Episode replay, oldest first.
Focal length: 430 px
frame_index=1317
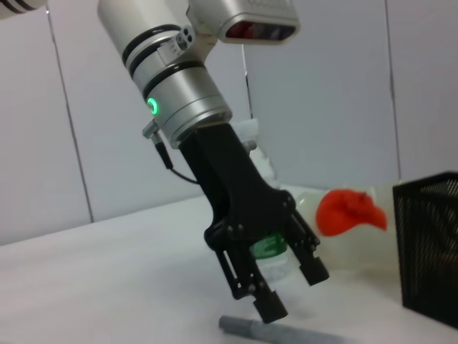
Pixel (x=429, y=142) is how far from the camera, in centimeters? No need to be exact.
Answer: 65 cm
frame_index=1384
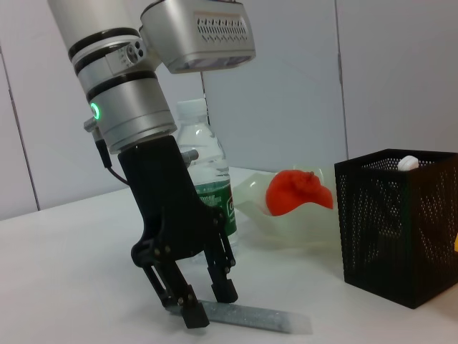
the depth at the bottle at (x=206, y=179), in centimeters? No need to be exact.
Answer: 45 cm
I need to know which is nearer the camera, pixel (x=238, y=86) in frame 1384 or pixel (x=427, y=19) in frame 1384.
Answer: pixel (x=427, y=19) in frame 1384
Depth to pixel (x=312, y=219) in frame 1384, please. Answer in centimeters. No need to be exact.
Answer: 44 cm
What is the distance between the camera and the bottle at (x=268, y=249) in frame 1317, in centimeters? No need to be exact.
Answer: 46 cm
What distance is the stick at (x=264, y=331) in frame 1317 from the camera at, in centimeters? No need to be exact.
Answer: 36 cm
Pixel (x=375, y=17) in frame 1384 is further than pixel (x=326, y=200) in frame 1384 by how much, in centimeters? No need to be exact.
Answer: 9 cm
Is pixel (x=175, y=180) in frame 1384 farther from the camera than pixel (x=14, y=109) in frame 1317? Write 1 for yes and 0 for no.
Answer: 0
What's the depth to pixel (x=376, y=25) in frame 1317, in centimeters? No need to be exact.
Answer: 69 cm
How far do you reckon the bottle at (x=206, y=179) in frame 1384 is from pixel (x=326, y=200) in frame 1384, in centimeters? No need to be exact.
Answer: 17 cm
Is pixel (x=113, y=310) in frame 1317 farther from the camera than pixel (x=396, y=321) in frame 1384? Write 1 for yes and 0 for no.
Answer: 1
